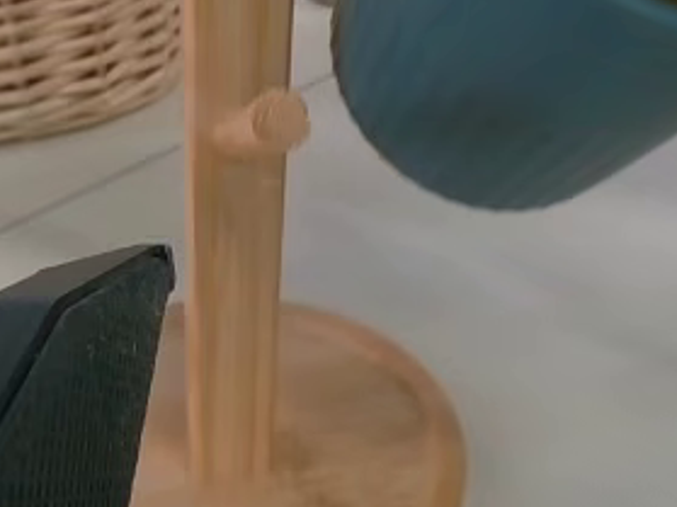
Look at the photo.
<question>Is it the case that pixel (658,40) is closer to the camera than pixel (491,168)? Write 1 for yes and 0 for no.</question>
<answer>1</answer>
<question>depth from camera for pixel (207,452)
(in m)</question>
<answer>about 0.25m</answer>
<question>Say which is nearer to the lens: pixel (57,302) or pixel (435,394).</question>
<answer>pixel (57,302)</answer>
